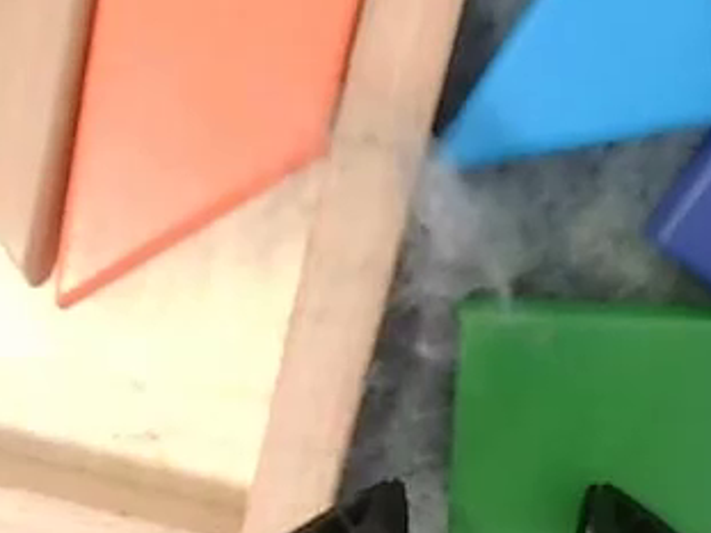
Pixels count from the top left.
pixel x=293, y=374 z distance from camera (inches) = 4.6
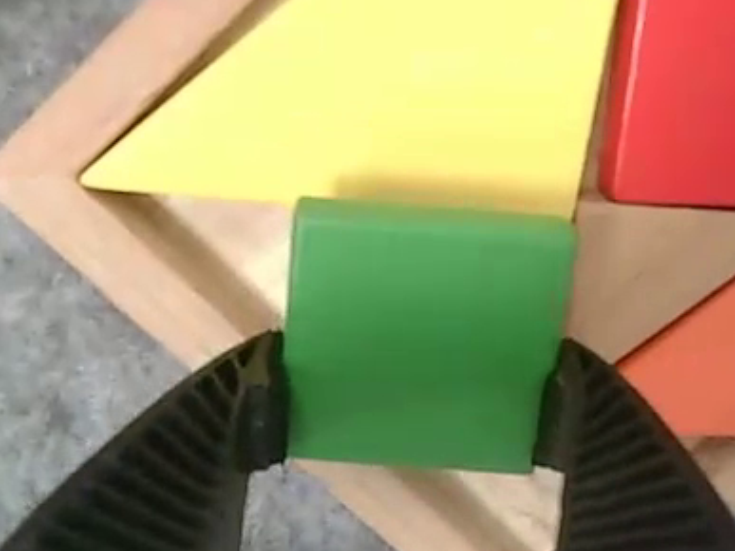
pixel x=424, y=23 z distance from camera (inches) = 4.5
